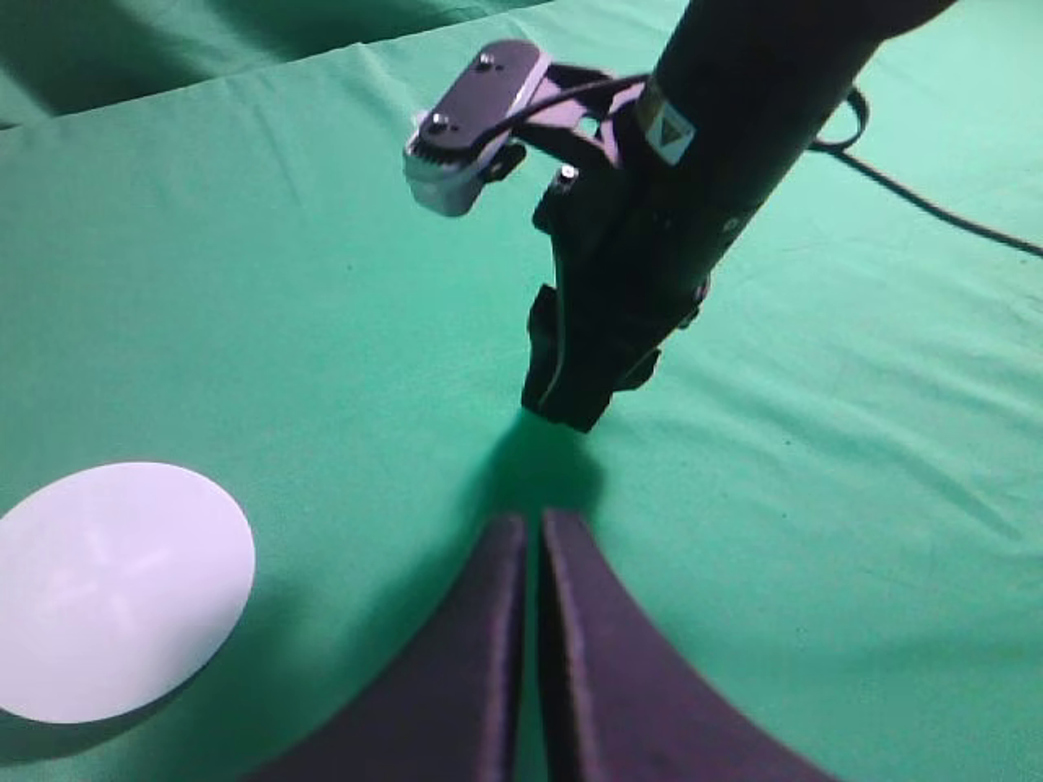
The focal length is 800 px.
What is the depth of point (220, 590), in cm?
34.9
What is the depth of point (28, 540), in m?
0.358
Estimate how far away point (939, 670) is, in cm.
32.2
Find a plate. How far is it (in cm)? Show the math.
Location: (114, 588)
Edge pixels: (127, 463), (127, 720)
Span in the image = 720 − 463 = 257 px
Real span ≈ 11.8 cm
Depth = focal length × real span ÷ span in the image = 800 × 11.8 ÷ 257 = 36.7 cm
